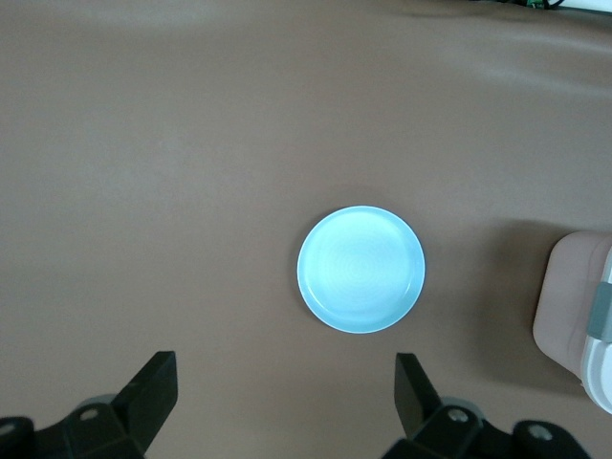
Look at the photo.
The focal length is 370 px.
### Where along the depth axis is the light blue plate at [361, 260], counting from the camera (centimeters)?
The depth is 54.9cm.

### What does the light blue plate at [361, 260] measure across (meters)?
0.185m or so.

